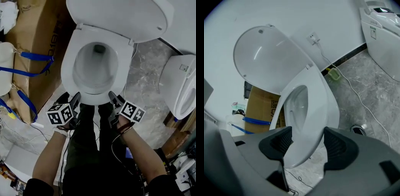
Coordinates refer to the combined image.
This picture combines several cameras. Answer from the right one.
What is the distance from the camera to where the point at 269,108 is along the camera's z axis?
472mm

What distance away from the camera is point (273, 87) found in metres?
0.41

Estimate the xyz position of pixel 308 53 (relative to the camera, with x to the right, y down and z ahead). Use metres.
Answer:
(0.053, -0.416, 0.467)

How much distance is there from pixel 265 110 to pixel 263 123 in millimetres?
117

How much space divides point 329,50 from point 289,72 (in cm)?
47.6

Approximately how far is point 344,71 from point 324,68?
0.805ft

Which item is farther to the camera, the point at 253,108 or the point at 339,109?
the point at 339,109

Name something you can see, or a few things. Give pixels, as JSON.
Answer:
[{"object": "cable", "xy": [358, 95]}]

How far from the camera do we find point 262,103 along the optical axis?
17.71 inches

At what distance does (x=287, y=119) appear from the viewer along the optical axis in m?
0.38

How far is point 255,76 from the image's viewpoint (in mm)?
306

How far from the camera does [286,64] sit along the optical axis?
11.46 inches

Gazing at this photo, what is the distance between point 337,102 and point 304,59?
20.52 inches

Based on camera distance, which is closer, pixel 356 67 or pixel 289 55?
pixel 289 55

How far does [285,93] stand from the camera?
16.13 inches

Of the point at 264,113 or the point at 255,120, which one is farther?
the point at 264,113

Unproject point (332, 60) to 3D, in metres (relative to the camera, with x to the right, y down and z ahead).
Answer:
(0.347, -0.434, 0.547)

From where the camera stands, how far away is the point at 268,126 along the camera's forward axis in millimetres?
387
